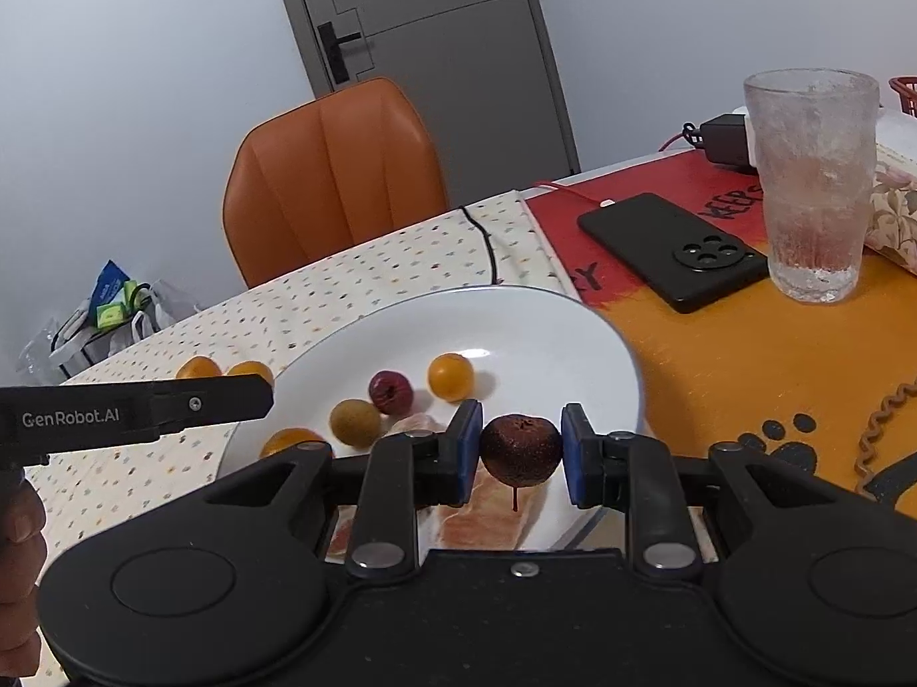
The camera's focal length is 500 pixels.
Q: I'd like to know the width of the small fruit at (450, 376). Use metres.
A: It measures about 0.024 metres.
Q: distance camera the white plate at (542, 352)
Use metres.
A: Roughly 0.257 metres.
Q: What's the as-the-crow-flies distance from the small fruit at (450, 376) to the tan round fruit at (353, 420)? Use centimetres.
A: That's roughly 5.6 centimetres.
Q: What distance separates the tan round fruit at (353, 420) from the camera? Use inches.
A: It's 9.4 inches away.
